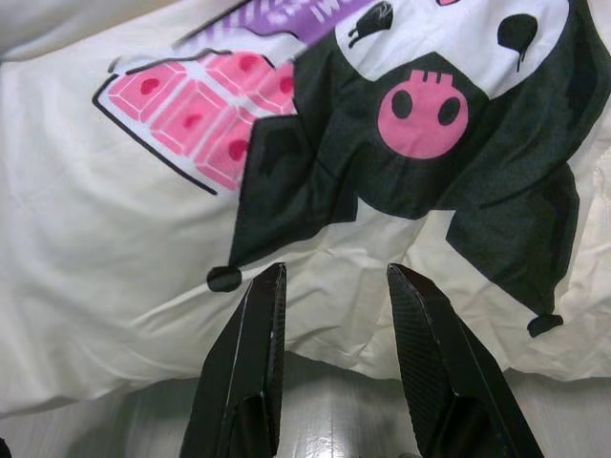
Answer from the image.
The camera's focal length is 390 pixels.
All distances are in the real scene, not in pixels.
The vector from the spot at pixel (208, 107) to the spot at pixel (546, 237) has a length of 17.5 cm.
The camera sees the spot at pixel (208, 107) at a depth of 19.0 cm.
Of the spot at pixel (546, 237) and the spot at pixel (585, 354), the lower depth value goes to the spot at pixel (546, 237).
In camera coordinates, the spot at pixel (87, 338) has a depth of 21.0 cm.
